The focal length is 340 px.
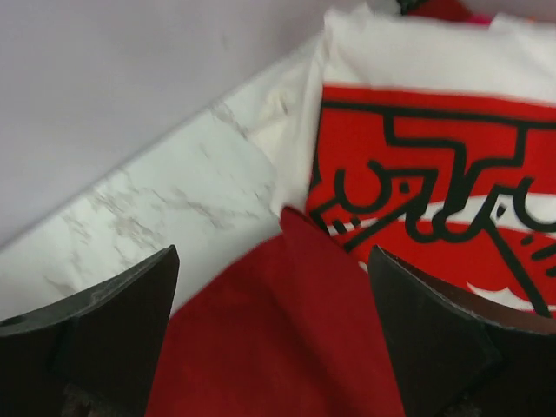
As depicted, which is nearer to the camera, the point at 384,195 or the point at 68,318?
the point at 68,318

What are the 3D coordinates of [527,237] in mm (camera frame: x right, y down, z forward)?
(164, 18, 219)

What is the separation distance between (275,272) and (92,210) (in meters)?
0.23

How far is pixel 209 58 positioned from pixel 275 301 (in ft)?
0.79

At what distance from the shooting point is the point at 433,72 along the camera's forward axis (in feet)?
0.71

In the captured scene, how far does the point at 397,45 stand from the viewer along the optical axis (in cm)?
21.9

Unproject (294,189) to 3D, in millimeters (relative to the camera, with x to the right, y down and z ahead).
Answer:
(15, -16, 273)

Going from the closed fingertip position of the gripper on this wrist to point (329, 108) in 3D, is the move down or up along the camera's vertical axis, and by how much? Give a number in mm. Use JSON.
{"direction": "up", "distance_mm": 93}

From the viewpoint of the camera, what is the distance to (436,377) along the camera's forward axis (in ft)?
0.29

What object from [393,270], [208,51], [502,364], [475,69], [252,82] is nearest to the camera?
[502,364]

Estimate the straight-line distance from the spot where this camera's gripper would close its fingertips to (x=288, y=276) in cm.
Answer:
19.9

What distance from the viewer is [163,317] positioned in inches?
5.11

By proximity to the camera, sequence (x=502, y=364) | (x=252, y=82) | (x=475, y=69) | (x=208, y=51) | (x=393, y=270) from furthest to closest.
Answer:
1. (x=252, y=82)
2. (x=208, y=51)
3. (x=475, y=69)
4. (x=393, y=270)
5. (x=502, y=364)

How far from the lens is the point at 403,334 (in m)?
0.11

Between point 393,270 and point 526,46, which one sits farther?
point 526,46

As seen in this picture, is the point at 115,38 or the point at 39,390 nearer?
the point at 39,390

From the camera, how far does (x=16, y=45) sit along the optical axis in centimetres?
19.5

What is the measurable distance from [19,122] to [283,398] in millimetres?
332

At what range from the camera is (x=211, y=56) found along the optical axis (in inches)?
11.74

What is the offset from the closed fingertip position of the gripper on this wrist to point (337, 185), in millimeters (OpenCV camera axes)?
(47, -38, 100)

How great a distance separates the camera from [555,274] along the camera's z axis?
217 mm

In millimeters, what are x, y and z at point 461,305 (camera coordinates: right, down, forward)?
(46, 24, 83)

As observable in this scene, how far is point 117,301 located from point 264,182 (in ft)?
0.93

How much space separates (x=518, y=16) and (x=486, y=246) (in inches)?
8.83

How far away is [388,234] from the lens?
9.50 inches

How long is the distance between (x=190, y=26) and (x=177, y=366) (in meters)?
0.33

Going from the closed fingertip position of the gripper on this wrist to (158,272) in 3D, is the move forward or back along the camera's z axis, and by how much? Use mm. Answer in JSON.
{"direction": "back", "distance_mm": 24}
